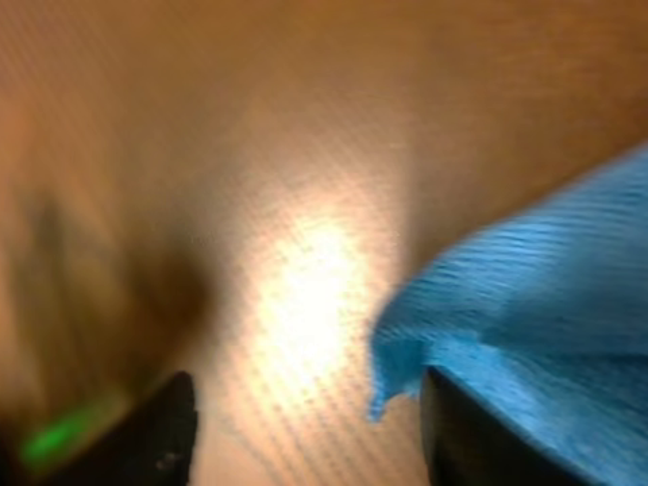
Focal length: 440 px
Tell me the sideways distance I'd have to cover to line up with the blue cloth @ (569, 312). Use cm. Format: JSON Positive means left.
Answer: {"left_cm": -6.2}
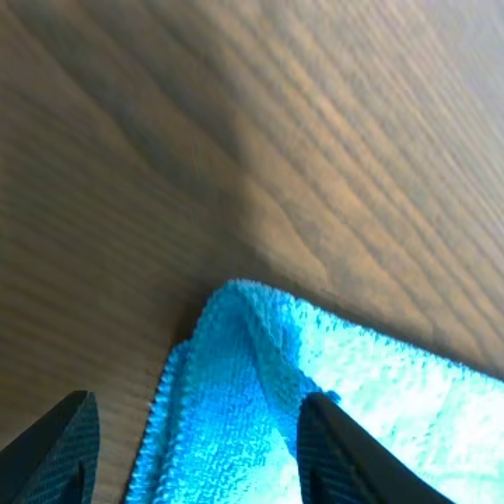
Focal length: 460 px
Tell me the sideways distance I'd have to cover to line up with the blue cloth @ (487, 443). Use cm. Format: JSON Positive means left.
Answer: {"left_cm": -14.1}
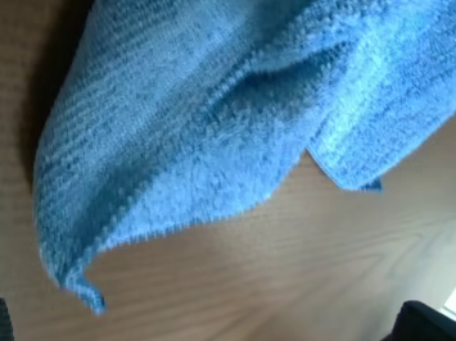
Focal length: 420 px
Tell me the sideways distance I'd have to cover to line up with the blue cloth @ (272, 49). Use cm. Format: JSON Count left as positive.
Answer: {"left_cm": -2.3}
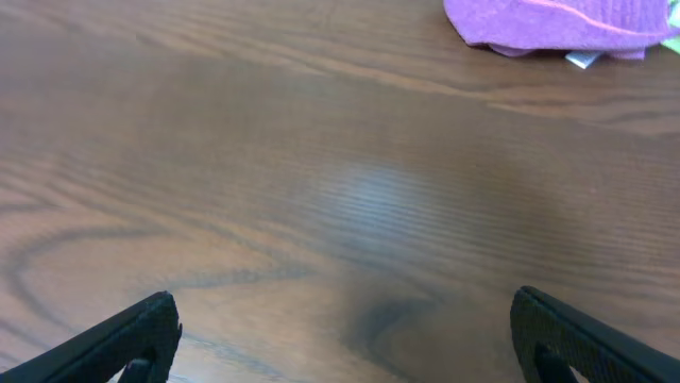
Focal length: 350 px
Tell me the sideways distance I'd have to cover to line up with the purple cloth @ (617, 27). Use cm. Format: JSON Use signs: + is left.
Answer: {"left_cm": -24.3}
